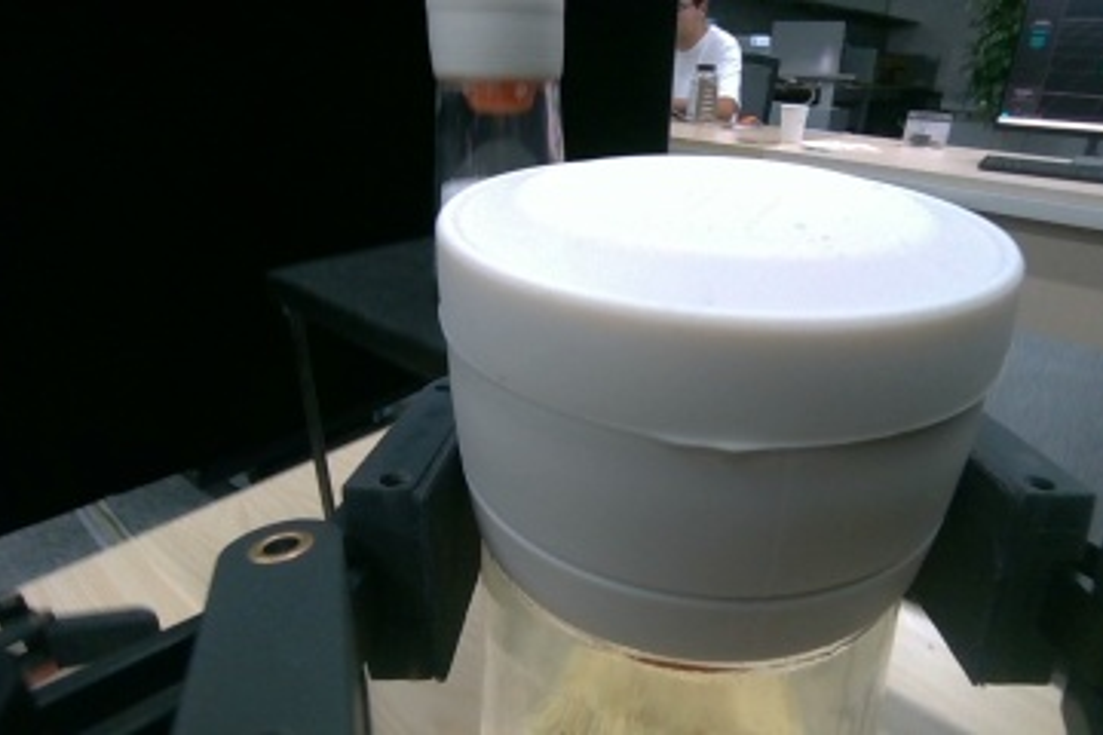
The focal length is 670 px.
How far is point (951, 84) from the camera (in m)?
4.776
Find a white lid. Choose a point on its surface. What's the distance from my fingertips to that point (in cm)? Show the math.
Where the fingertips would meet: pixel (674, 407), depth ≈ 11.2 cm
White lid: pixel (755, 271), depth ≈ 5.4 cm
Forward = object depth - fingertip depth = 5.4 - 11.2 = -5.8 cm
Right of the fingertips ≈ 0.2 cm
Down from the fingertips ≈ -1.4 cm
Total distance = sqrt(forward^2 + right^2 + down^2) = sqrt((-5.8)^2 + 0.2^2 + (-1.4)^2) = 6.0 cm
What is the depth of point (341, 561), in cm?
6.3
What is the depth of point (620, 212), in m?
0.067
